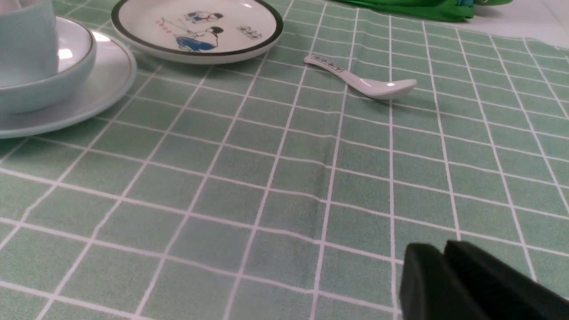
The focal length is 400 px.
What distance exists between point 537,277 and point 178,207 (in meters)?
0.25

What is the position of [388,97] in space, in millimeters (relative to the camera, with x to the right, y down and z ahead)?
(97, -71, 409)

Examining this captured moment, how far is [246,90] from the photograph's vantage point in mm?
405

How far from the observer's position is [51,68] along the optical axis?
31.5 cm

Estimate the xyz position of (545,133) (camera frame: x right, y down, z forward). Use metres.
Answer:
(0.260, -0.035, 0.416)

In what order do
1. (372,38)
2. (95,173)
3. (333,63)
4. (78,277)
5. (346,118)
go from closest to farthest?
1. (78,277)
2. (95,173)
3. (346,118)
4. (333,63)
5. (372,38)

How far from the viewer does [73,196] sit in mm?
280

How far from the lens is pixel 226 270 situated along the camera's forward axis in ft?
0.83

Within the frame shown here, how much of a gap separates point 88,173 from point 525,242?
1.076 feet

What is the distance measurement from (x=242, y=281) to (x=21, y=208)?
0.16m

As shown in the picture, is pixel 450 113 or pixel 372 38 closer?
pixel 450 113

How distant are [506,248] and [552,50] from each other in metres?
0.42

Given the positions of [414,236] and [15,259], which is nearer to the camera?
[15,259]

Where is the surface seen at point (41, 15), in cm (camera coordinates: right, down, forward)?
(-17.8, -10.8, 28.6)

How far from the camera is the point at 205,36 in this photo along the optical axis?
46.7cm

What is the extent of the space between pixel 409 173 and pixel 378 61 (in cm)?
19.6

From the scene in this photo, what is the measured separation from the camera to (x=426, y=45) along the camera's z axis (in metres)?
0.54

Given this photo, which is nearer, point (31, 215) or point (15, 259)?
point (15, 259)

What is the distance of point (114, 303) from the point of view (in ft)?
0.75

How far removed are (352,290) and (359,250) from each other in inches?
1.30

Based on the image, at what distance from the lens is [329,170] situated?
33.4cm

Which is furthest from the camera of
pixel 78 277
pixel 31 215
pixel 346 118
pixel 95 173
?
pixel 346 118

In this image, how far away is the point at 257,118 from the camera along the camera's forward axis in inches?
14.74
